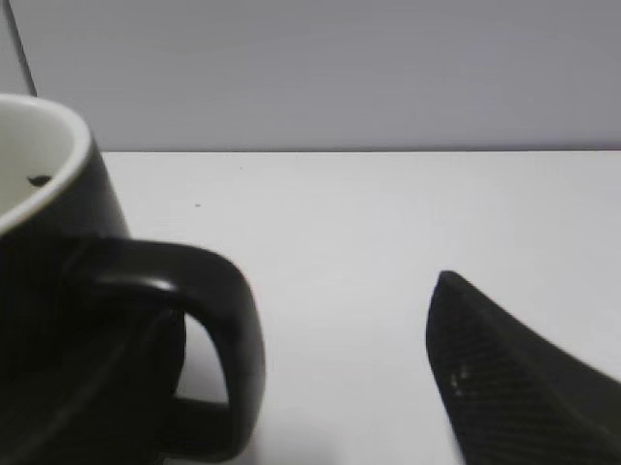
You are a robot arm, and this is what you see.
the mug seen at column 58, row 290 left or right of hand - Left
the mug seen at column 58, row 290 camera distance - 7.9 cm
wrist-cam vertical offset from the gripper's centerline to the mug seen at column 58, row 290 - Up by 2.9 cm
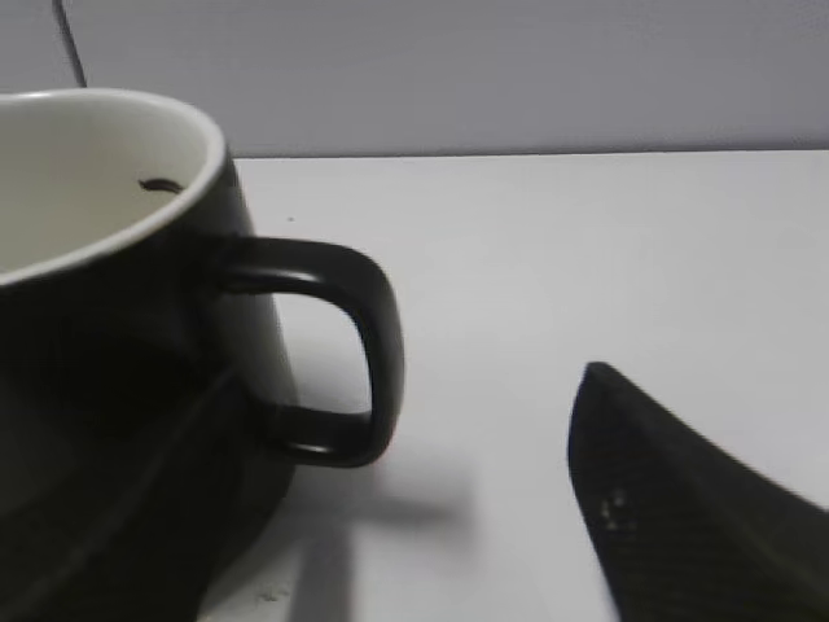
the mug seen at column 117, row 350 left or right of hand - Left
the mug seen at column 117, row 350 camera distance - 9.9 cm
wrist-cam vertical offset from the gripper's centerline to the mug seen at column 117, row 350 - Up by 2.4 cm
